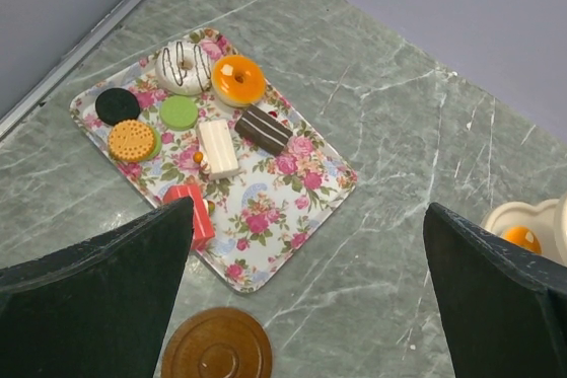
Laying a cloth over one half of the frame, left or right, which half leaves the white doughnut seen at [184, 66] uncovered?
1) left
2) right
2
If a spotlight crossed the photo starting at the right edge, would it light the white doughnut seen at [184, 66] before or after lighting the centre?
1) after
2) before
1
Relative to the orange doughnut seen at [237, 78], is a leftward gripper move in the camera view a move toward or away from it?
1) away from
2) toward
2
